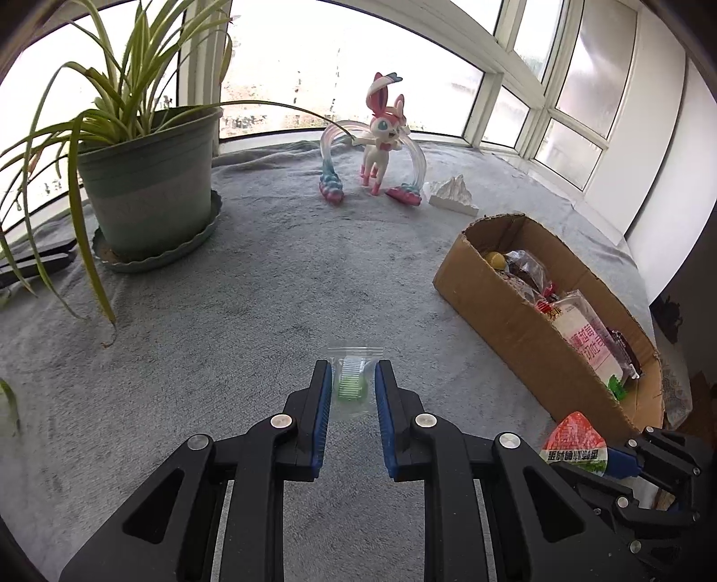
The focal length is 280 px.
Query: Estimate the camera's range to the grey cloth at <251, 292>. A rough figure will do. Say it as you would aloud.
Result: twenty centimetres
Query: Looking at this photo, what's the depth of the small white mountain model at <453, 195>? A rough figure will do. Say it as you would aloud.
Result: thirty-seven centimetres
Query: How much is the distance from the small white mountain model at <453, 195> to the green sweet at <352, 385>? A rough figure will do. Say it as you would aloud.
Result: thirty-five centimetres
